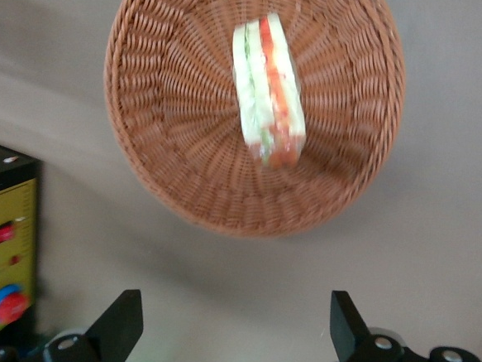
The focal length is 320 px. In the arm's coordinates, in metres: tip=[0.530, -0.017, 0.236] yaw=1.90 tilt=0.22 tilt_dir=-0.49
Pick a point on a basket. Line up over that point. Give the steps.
Basket: pixel (173, 103)
Spot straight below the gripper: (282, 177)
Error right in the image ≈ -0.127 m
Error up in the image ≈ 0.083 m
Image right, in the arm's axes = (cos(yaw), sin(yaw)) = (cos(1.90), sin(1.90)) = (-0.323, 0.946)
Image up, in the arm's axes = (-sin(yaw), cos(yaw)) = (-0.946, -0.323)
Move = error right · image right + error up · image up = -0.127 · (-0.323, 0.946) + 0.083 · (-0.946, -0.323) = (-0.037, -0.147) m
Goal = tip + move = (0.530, -0.017) + (-0.037, -0.147) = (0.493, -0.164) m
Length of the move = √((-0.037)² + (-0.147)²) = 0.152 m
Lined up before moving (within 0.02 m)? 0.152 ≥ 0.02, so no
